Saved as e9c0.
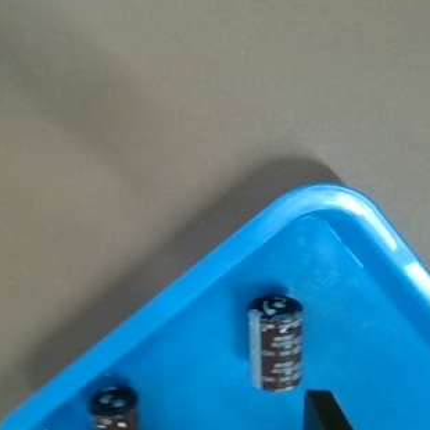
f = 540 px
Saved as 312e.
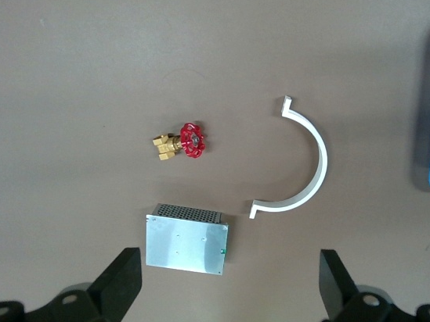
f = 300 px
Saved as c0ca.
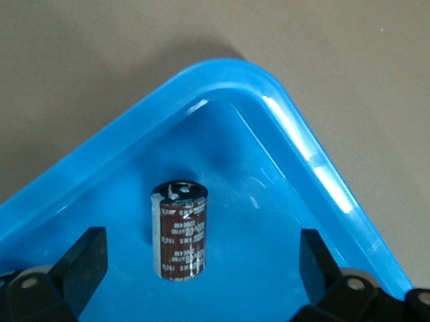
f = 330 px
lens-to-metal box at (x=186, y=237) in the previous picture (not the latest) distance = 0.486m
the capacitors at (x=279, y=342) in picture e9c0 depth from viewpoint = 0.287m
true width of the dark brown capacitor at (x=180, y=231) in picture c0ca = 0.028m
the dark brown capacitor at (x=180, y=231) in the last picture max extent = 0.052m
